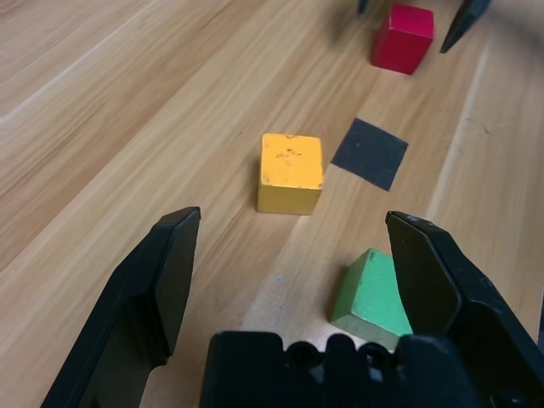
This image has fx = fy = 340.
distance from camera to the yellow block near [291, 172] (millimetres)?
It's roughly 205 millimetres from the lens.
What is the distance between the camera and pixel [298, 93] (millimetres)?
Approximately 287 millimetres.
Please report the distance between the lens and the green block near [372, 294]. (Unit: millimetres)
The camera is 174 millimetres from the green block near [372, 294].
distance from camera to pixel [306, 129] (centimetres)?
27.0 centimetres, roughly.
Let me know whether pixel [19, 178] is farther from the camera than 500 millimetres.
no
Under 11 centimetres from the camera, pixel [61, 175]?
no
